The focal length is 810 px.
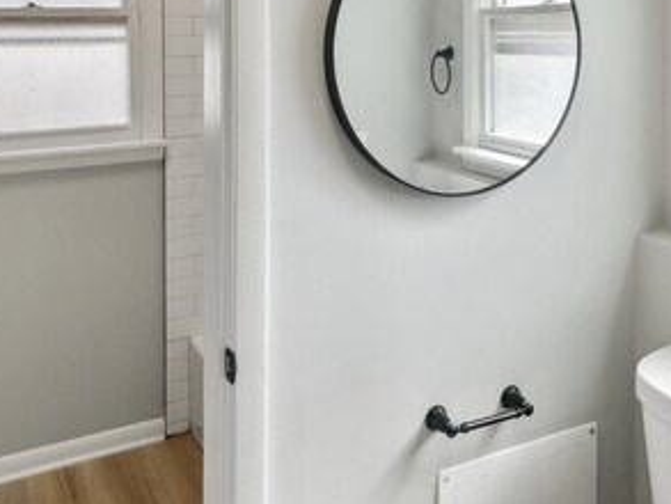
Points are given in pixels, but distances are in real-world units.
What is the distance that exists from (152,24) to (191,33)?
0.14 metres

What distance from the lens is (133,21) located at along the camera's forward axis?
3.01m

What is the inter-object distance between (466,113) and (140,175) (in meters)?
1.80

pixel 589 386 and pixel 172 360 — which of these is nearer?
pixel 589 386

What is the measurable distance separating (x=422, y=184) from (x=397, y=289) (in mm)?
217

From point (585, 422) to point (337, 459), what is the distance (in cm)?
62

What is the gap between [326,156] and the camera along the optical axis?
5.01 ft

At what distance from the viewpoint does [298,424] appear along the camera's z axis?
1591 millimetres

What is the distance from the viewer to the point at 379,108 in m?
1.52

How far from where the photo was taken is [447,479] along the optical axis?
1723 millimetres

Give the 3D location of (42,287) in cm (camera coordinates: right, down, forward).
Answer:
(-101, 11, 305)

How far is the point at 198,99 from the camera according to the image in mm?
3157

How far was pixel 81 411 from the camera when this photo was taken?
10.5 feet

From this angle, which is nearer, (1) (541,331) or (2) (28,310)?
(1) (541,331)

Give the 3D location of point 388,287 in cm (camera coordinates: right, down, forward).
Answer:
(11, 7, 162)

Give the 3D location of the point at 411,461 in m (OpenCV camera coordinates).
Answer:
(0.16, 0.42, 1.70)

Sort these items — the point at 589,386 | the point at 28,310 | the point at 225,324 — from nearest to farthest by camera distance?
the point at 225,324, the point at 589,386, the point at 28,310

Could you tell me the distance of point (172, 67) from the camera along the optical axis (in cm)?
308

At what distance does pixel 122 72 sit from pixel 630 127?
1.97m

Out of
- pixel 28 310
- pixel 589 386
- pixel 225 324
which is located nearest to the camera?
pixel 225 324

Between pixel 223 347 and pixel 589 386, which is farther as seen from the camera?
pixel 589 386

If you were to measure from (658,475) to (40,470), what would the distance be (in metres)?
2.31

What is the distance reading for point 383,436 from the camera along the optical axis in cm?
166
